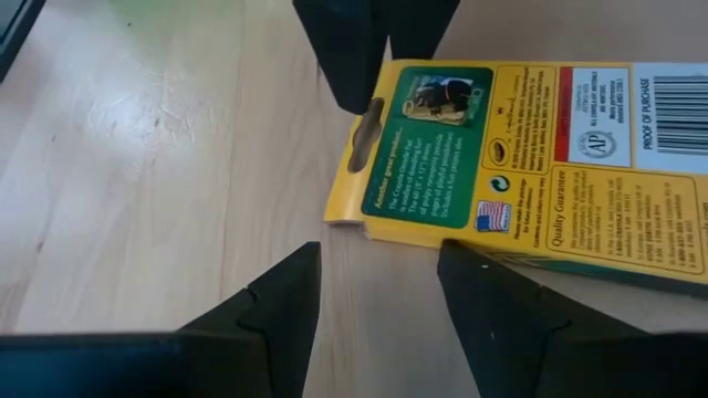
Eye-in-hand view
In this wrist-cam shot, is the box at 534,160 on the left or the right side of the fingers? Right
